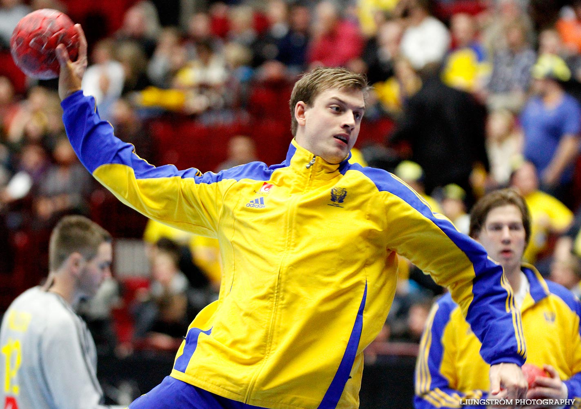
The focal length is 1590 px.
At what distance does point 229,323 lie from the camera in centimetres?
678

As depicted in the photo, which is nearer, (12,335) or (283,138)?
(12,335)

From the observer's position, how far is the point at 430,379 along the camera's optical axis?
29.8 feet

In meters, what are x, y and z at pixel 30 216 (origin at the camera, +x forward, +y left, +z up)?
(21.56, 3.53, -0.16)

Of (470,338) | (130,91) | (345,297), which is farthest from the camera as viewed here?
(130,91)

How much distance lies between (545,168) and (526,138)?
451mm

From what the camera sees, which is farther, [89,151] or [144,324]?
[144,324]

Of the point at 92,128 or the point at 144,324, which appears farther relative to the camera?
the point at 144,324

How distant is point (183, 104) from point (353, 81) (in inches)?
741

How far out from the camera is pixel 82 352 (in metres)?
9.28

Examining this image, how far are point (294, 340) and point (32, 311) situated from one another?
3.26 m

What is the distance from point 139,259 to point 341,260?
1465 cm

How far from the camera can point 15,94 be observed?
1158 inches

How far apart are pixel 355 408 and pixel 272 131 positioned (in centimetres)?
1606

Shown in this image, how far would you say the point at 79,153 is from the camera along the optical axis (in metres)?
7.66

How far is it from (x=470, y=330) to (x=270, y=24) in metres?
19.2

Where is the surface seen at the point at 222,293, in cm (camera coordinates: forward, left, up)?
(717, 31, -40)

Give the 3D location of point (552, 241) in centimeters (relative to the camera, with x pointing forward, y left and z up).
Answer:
(1644, -271, -39)

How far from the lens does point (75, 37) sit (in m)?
7.70

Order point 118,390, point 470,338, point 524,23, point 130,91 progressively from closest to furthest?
point 470,338, point 118,390, point 524,23, point 130,91

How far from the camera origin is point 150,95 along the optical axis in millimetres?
25844

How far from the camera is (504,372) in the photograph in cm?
647

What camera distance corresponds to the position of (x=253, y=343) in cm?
660
